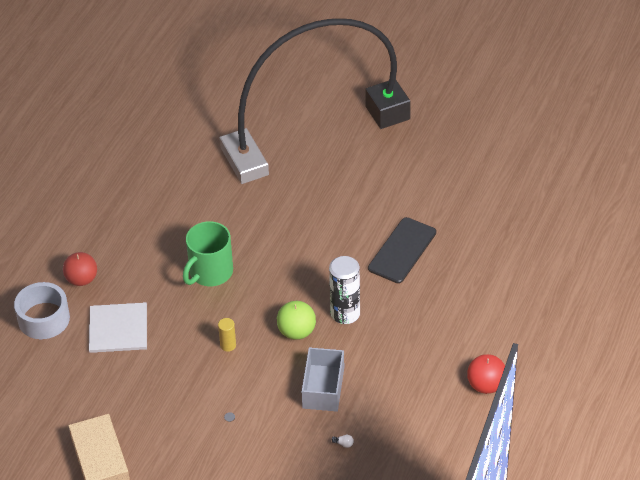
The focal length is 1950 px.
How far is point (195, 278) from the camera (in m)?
3.547
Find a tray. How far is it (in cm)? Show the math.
Position in the image: (323, 379)
Opposite edges: (320, 409), (326, 349)
Size in pixels = √((326 - 320)² + (409 - 349)²) = 60 px
Actual size ≈ 11.0 cm
Distance from the camera = focal length · actual size / size in pixels = 1950 · 11.0 / 60 = 357.5 cm
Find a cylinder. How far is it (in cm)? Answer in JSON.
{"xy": [227, 334], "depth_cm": 342.8}
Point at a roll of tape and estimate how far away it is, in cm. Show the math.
Position in the image: (38, 297)
Opposite edges: (36, 283), (47, 338)
Size in pixels = √((47 - 36)² + (338 - 283)²) = 56 px
Actual size ≈ 10.5 cm
Distance from the camera = focal length · actual size / size in pixels = 1950 · 10.5 / 56 = 365.6 cm
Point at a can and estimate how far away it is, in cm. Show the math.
Position in the image: (344, 289)
Opposite edges: (330, 290), (359, 290)
Size in pixels = 359 - 330 = 29 px
Actual size ≈ 5.1 cm
Distance from the camera = focal length · actual size / size in pixels = 1950 · 5.1 / 29 = 342.9 cm
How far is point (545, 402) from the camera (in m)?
3.375
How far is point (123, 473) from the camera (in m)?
3.261
